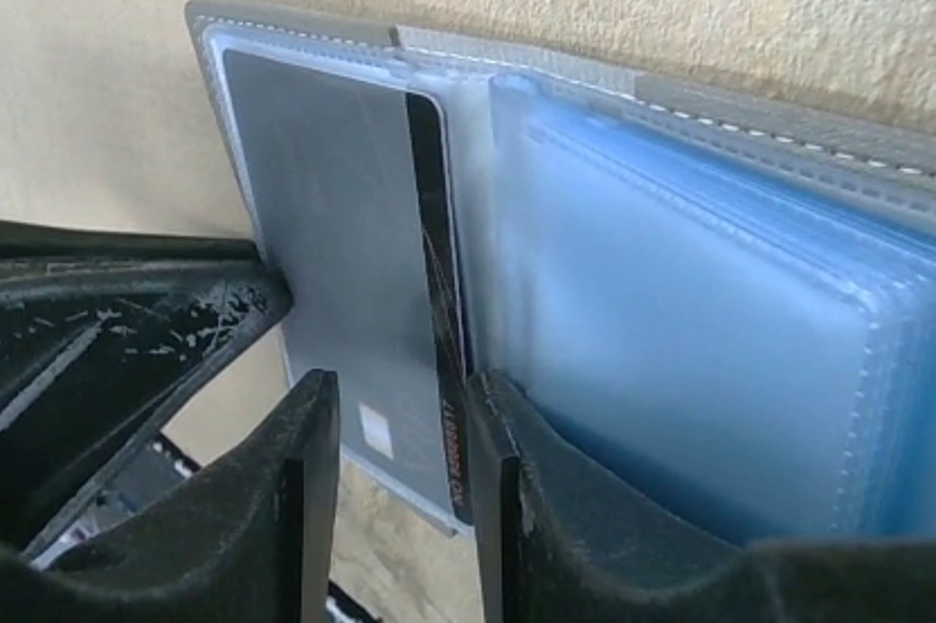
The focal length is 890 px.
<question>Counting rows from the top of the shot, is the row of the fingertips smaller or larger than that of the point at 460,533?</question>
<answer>smaller</answer>
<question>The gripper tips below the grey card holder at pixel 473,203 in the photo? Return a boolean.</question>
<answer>true</answer>
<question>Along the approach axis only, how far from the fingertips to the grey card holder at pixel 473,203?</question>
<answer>10 millimetres</answer>
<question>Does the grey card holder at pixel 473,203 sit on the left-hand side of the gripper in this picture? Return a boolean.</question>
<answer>false</answer>
